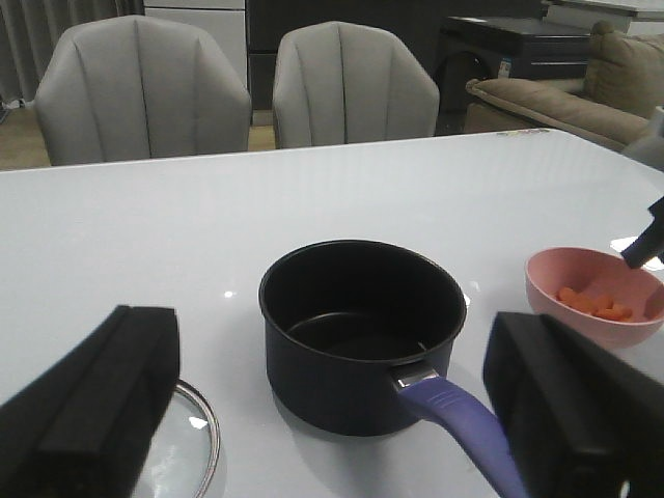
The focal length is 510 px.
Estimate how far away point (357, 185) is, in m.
0.827
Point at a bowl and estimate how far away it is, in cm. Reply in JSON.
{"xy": [591, 272], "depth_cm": 55.1}
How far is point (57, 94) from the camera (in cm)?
113.0
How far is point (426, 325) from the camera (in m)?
0.469
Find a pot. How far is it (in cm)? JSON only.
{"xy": [365, 315], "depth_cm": 51.4}
